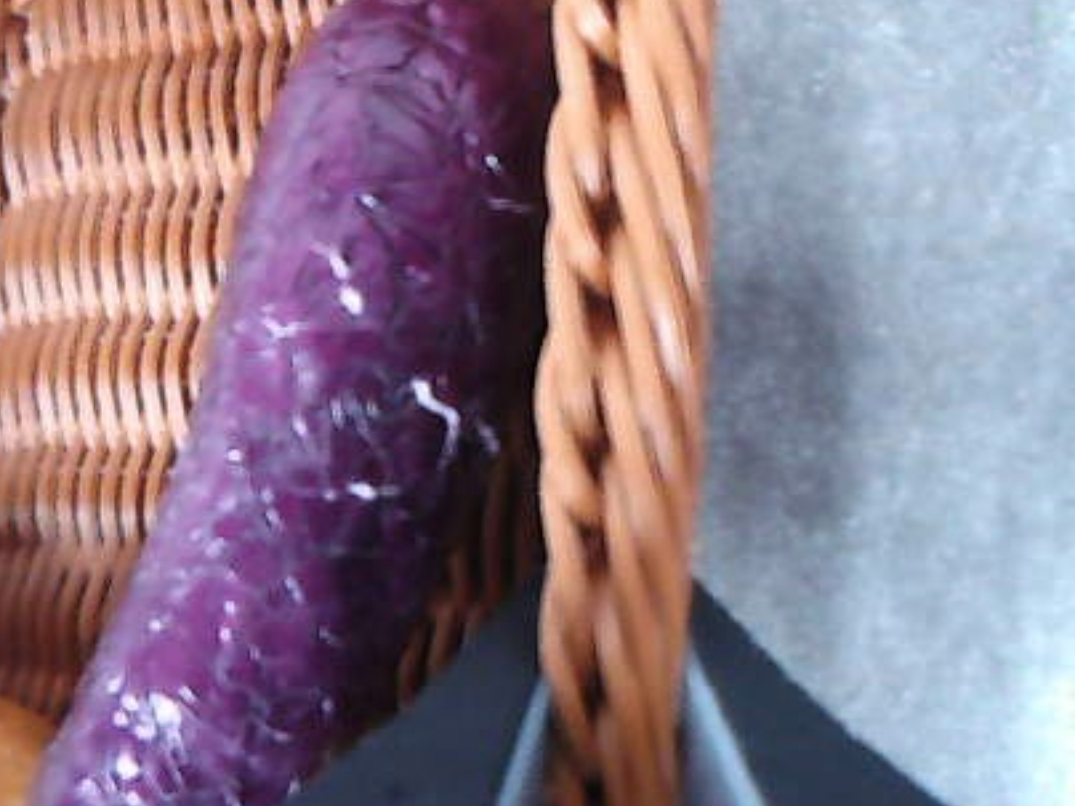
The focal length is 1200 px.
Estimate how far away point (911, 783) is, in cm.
8.8
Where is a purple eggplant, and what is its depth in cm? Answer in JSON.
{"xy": [379, 315], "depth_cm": 12.2}
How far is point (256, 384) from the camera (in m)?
0.123
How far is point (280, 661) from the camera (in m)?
0.121
